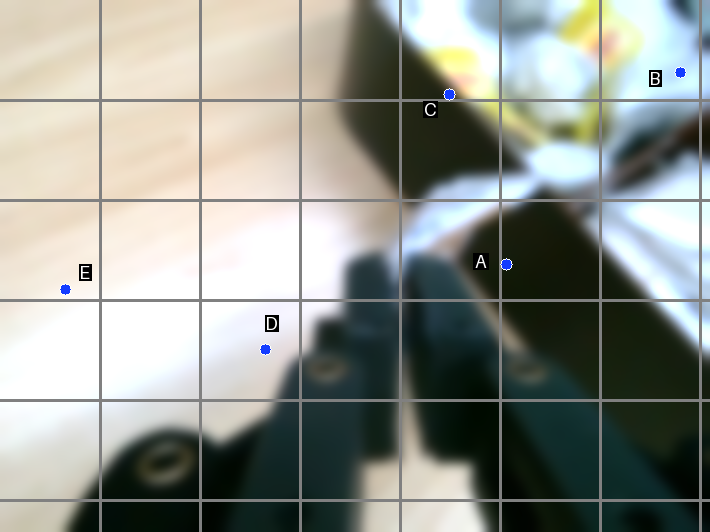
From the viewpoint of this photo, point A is 0.168 metres away.
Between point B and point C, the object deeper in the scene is point B.
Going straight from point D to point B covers 0.188 metres.
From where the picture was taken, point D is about 0.166 metres away.
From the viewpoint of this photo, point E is 0.163 metres away.
